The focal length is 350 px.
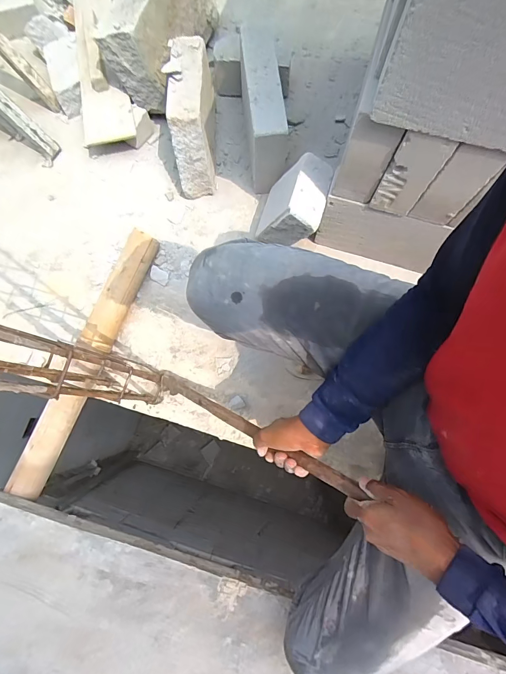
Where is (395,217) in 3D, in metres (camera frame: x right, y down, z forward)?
(0.280, -0.234, 0.693)

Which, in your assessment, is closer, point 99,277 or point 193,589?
point 193,589

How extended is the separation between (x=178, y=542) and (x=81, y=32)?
223.4cm

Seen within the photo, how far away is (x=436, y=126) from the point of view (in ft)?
1.57

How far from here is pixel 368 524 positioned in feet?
1.43

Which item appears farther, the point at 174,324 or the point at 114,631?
the point at 174,324

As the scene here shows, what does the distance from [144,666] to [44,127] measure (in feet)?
4.10

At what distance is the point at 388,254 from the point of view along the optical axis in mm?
825

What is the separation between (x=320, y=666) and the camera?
1.643ft

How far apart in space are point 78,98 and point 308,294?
0.91 meters

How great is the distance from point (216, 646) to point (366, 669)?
0.27 metres

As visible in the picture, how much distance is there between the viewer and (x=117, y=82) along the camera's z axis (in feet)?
2.84

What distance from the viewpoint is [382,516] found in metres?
0.42

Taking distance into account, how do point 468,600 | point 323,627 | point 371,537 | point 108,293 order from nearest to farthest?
point 468,600 → point 371,537 → point 323,627 → point 108,293

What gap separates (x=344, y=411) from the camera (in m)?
0.47

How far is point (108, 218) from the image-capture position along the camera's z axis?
35.71 inches

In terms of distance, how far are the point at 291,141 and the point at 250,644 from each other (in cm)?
110.2

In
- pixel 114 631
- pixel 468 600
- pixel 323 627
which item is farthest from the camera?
pixel 114 631

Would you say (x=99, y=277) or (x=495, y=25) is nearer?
(x=495, y=25)

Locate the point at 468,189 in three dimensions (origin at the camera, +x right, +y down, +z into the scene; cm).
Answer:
(35.1, -24.1, 57.6)

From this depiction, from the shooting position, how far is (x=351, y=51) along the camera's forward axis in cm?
99.3

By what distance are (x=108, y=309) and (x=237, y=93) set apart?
680mm

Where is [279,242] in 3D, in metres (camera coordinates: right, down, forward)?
(0.061, -0.215, 0.806)
